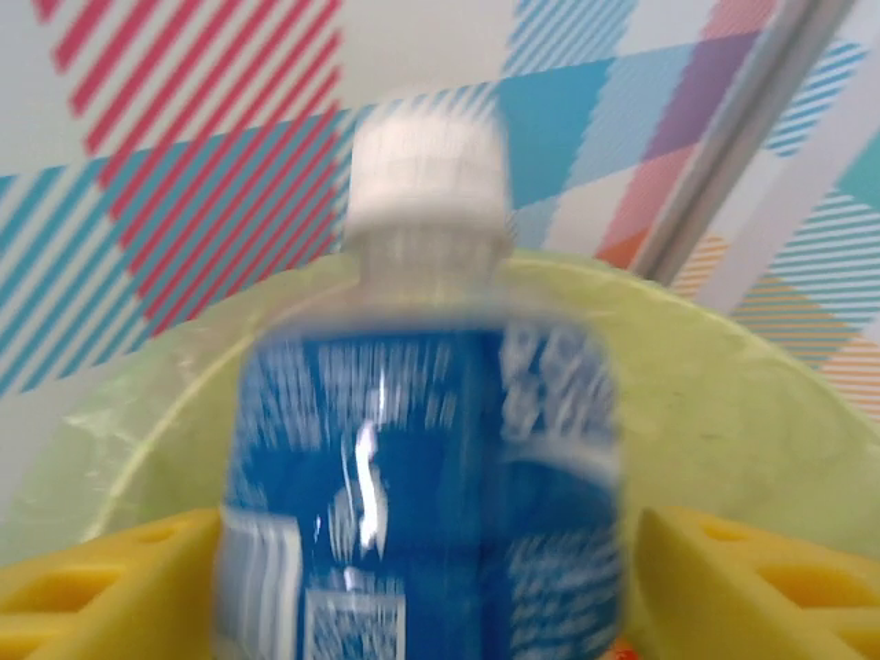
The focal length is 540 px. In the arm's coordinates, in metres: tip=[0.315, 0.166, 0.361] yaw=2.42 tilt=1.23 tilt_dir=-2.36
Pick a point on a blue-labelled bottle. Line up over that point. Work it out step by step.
Blue-labelled bottle: pixel (420, 508)
Spot straight below the gripper: (436, 536)
Gap right in the picture ≈ -0.008 m
Gap up in the picture ≈ -0.008 m (measured parallel to the ground, though from here the point appears above the landing spot)
Picture right, in the arm's axes = (cos(yaw), sin(yaw)) = (cos(2.42), sin(2.42)) = (-0.751, 0.661)
Picture up, in the arm's axes = (-sin(yaw), cos(yaw)) = (-0.661, -0.751)
Move = gap right * picture right + gap up * picture up = -0.008 * (-0.751, 0.661) + (-0.008) * (-0.661, -0.751) = (0.011, 0.001) m
Target = tip + move = (0.315, 0.166) + (0.011, 0.001) = (0.326, 0.167) m
Length of the move = sqrt(0.011^2 + 0.001^2) = 0.011 m
Already lined up (within 0.02 m)? 0.011 < 0.02, so yes
